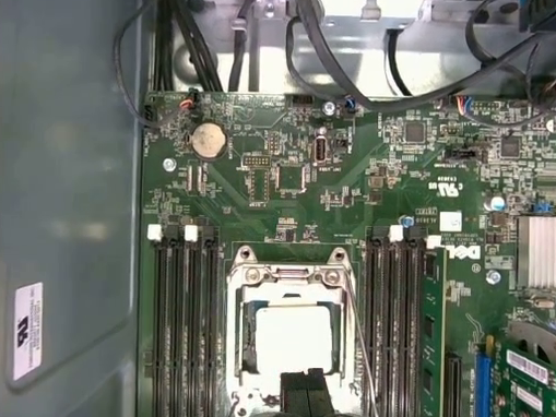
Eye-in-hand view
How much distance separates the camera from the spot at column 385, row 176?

259 mm

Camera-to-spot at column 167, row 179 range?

259 mm

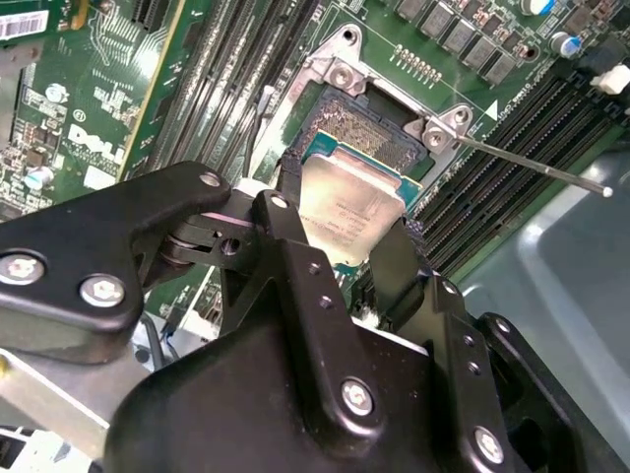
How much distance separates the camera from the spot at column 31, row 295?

55 mm

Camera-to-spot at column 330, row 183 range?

143 mm

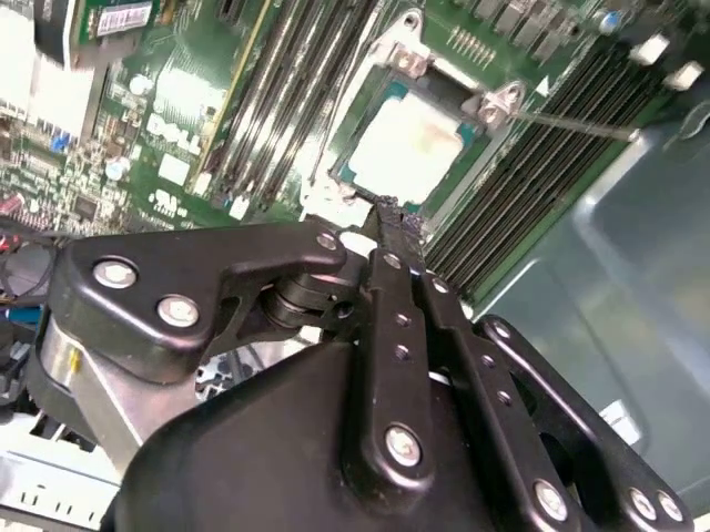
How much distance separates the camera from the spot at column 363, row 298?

103 mm

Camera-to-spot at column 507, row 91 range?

195 mm

